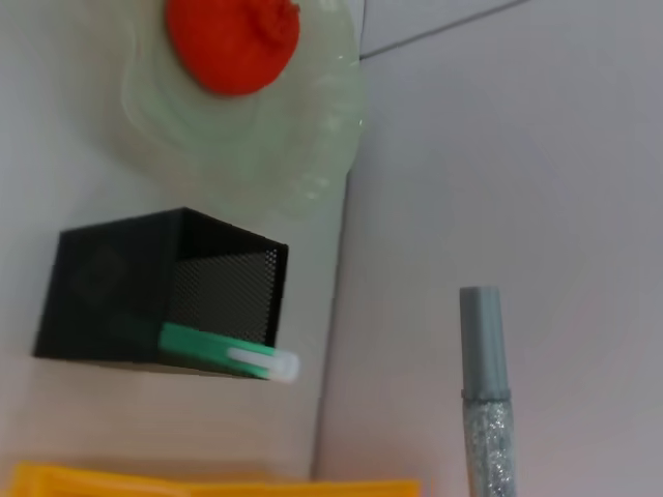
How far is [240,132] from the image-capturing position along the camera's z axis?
0.46 metres

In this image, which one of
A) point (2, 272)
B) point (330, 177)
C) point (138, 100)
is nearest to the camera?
point (2, 272)

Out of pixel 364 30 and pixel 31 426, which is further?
pixel 364 30

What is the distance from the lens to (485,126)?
477mm

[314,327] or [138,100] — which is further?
[314,327]

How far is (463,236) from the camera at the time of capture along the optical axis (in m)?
0.47

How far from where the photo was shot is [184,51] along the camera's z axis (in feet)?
1.31

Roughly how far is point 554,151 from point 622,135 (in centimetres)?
4.4

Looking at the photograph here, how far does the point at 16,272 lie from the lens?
0.33m

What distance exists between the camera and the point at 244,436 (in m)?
0.44

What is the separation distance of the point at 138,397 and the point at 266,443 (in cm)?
11.7

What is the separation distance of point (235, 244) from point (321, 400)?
0.22 metres

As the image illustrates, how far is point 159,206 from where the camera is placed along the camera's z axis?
0.40m

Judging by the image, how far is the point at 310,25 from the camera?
1.557 ft

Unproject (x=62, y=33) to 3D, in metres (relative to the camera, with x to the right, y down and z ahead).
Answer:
(-0.158, -0.124, 0.363)

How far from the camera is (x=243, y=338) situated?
0.33 metres

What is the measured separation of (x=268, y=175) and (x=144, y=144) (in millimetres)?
100

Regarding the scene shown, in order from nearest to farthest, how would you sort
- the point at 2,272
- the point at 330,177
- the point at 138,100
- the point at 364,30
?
1. the point at 2,272
2. the point at 138,100
3. the point at 330,177
4. the point at 364,30

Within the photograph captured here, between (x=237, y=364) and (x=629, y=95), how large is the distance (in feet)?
1.00

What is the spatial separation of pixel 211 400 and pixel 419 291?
0.564 feet

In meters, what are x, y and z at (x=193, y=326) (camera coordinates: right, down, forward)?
(-0.084, 0.044, 0.363)

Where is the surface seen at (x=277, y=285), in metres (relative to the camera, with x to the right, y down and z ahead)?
(-0.033, 0.019, 0.332)

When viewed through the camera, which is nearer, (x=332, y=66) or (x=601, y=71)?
(x=601, y=71)
